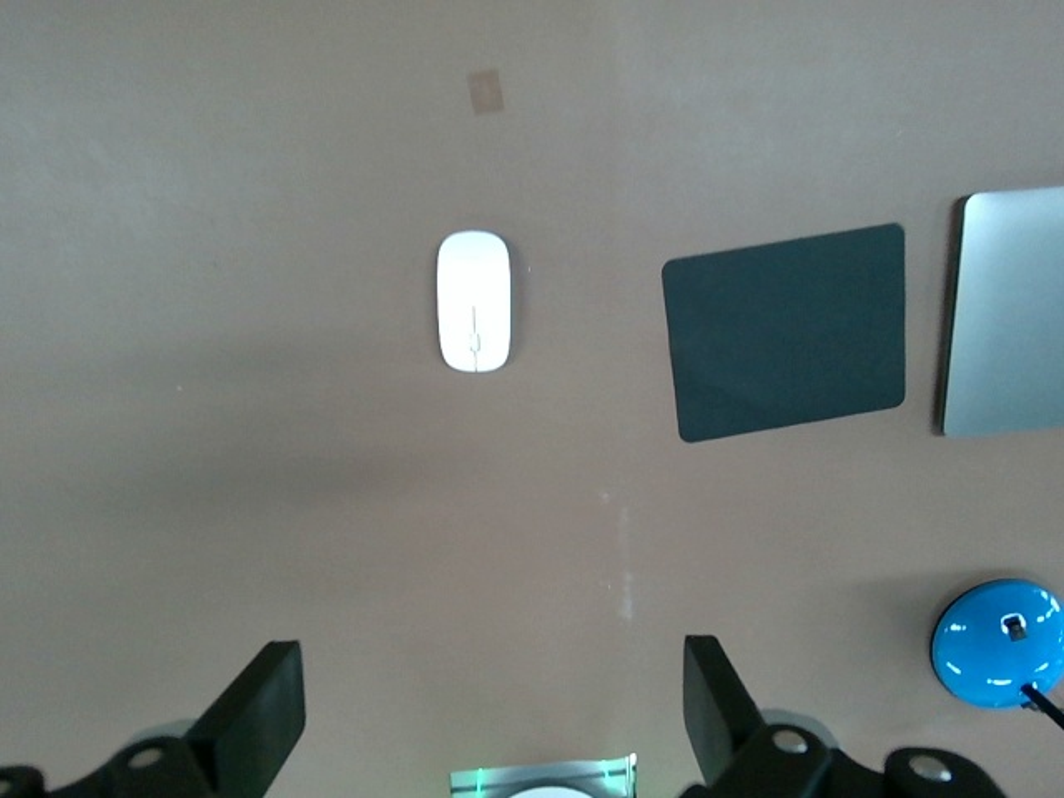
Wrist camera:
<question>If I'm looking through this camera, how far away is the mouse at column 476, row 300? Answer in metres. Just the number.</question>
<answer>0.511</answer>
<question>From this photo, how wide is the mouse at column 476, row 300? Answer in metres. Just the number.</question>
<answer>0.059</answer>
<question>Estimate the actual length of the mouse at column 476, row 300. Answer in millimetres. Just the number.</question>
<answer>111</answer>
